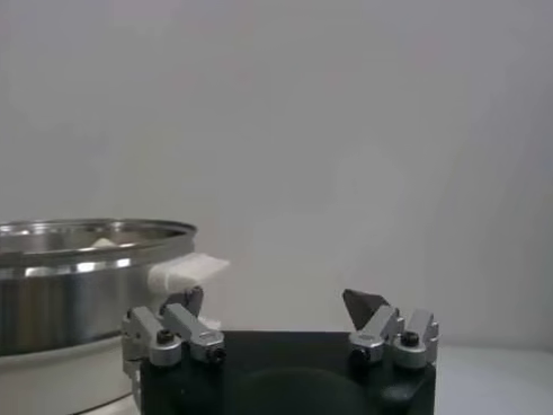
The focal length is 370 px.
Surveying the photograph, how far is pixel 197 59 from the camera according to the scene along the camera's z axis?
590 millimetres

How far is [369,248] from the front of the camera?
0.621m

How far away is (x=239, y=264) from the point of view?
642 mm

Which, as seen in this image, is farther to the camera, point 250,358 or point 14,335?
point 14,335

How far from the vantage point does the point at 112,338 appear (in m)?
0.279

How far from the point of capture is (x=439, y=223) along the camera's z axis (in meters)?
0.602

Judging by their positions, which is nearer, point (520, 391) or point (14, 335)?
point (14, 335)

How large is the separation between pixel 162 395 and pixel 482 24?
642mm

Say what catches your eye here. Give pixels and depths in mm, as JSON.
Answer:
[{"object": "steamer", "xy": [28, 288], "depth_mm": 243}]

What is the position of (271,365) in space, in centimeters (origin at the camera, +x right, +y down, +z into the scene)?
(-0.2, 6.1, 14.4)

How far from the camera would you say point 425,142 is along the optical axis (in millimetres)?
596

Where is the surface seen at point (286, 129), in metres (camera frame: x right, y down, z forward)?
(0.015, -0.126, 0.605)

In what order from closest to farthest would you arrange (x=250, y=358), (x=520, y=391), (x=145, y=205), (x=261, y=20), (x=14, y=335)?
(x=250, y=358) → (x=14, y=335) → (x=520, y=391) → (x=261, y=20) → (x=145, y=205)

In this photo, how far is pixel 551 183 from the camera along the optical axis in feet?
1.882

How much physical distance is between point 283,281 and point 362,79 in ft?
1.162

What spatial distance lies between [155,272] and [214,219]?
331mm

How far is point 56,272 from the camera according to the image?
0.251m
